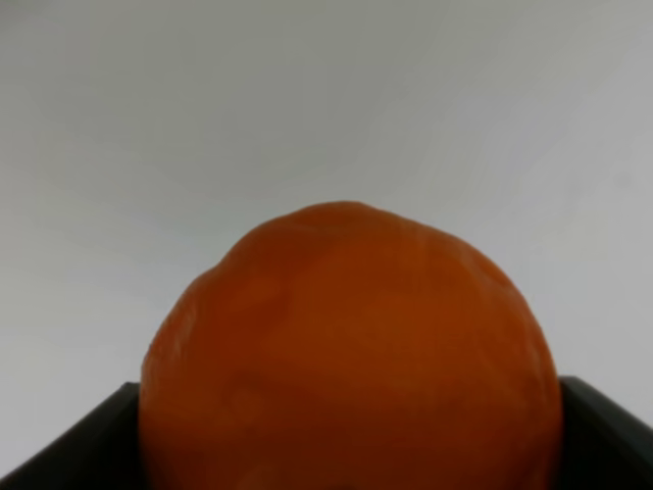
Question: the depth at pixel (127, 218)?
Answer: 244 millimetres

Question: Tell me which of pixel (377, 385) and pixel (636, 156) sits nearer to the lens.
Answer: Pixel (377, 385)

Question: Give the depth of pixel (284, 48) relative to the camera.
Answer: 222 millimetres

